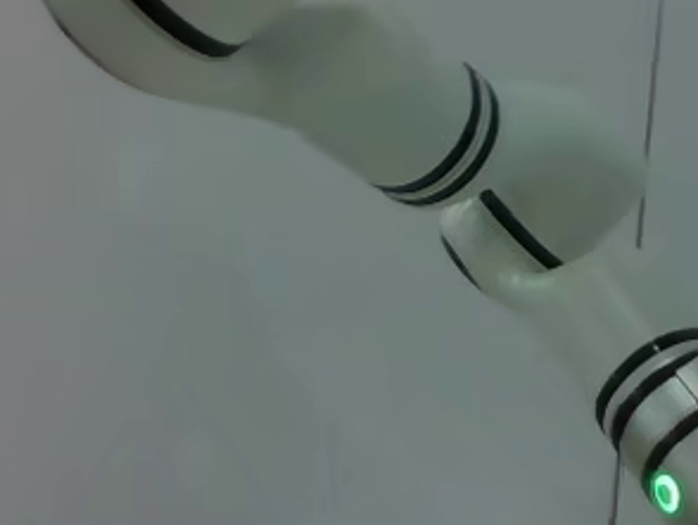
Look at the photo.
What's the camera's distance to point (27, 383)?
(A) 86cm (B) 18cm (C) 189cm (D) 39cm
A
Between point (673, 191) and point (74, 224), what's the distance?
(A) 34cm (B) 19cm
A
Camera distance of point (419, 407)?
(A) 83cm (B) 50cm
A
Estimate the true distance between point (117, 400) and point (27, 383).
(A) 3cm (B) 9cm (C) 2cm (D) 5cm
D
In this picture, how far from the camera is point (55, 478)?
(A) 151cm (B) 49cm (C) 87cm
C
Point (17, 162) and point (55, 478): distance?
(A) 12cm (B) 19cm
B
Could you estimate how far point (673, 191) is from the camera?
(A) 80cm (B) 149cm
A
